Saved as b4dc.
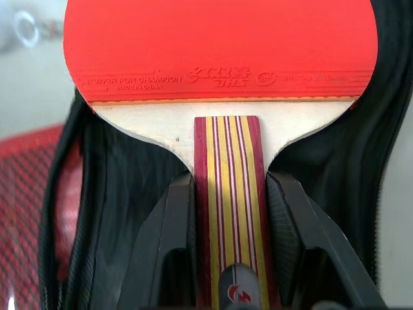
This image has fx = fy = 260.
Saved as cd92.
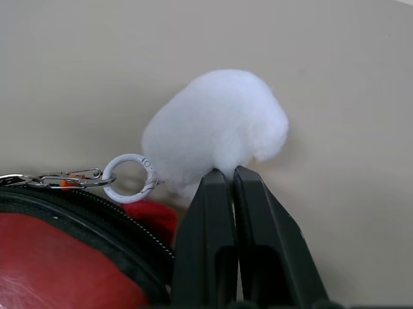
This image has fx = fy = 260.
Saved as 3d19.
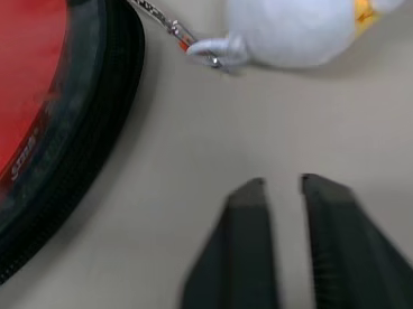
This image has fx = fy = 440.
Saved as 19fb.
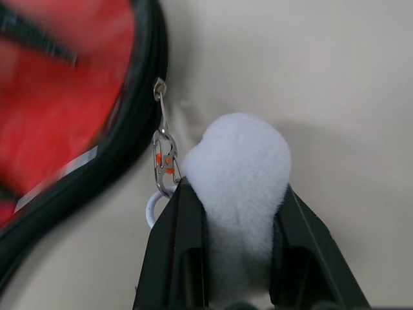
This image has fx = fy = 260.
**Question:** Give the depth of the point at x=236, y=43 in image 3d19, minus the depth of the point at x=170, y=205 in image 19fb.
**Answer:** 8.5cm

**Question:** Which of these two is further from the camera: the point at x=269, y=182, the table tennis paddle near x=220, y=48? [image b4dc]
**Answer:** the table tennis paddle near x=220, y=48

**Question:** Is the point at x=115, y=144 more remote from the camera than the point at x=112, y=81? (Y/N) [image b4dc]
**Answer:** Y

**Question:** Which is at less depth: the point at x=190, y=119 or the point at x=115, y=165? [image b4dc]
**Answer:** the point at x=190, y=119

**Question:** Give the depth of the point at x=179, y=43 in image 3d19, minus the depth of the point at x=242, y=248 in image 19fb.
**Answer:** 10.6cm

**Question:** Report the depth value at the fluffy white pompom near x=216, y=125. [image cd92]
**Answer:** 9.4cm

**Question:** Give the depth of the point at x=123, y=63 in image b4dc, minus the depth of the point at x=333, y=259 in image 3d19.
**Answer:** 4.3cm

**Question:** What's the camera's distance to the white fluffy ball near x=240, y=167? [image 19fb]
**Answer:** 6.7cm

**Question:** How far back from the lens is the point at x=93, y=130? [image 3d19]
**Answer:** 14.7cm

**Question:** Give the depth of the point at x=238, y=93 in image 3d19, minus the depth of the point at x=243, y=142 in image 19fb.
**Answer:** 8.9cm

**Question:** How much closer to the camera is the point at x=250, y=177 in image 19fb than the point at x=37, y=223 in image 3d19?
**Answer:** 7.1cm

